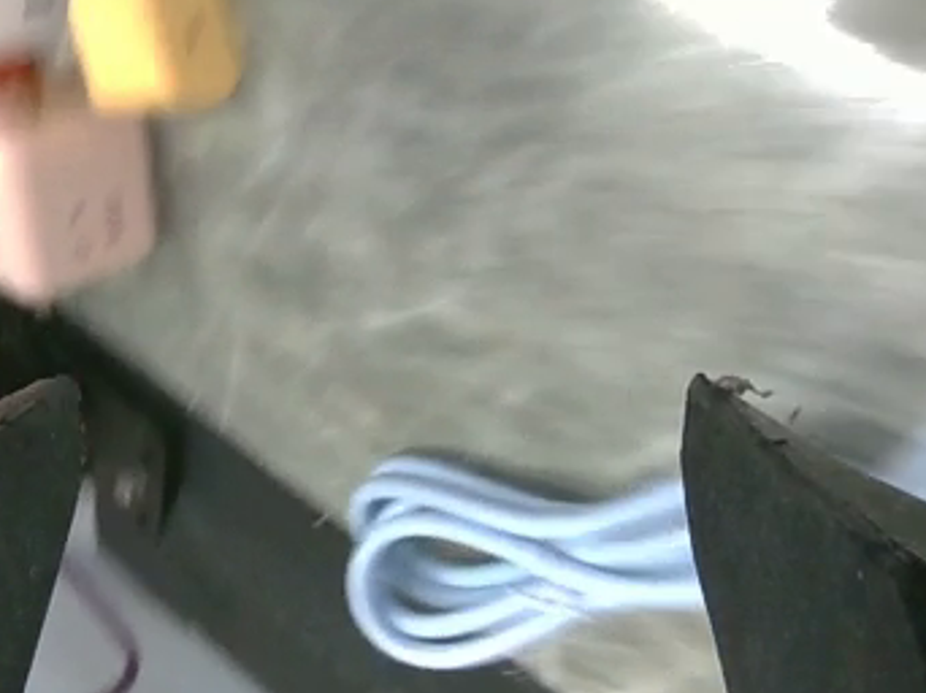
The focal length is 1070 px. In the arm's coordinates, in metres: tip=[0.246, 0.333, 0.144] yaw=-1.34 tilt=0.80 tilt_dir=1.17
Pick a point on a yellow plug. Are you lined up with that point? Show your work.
Yellow plug: at (155, 31)
Spot straight below the gripper: (757, 173)
Gap right in the image ~ -0.172 m
Gap up in the image ~ 0.014 m
Image right, in the arm's axes = (cos(yaw), sin(yaw)) = (cos(-1.34), sin(-1.34)) = (0.229, -0.973)
Image up, in the arm's axes = (-sin(yaw), cos(yaw)) = (0.973, 0.229)
Move = gap right * image right + gap up * image up = -0.172 * (0.229, -0.973) + 0.014 * (0.973, 0.229) = (-0.026, 0.171) m
Goal = tip + move = (0.246, 0.333) + (-0.026, 0.171) = (0.220, 0.504) m
Distance to move = sqrt((-0.026)**2 + 0.171**2) = 0.173 m
Lined up (within 0.02 m)? 0.173 >= 0.02, so no
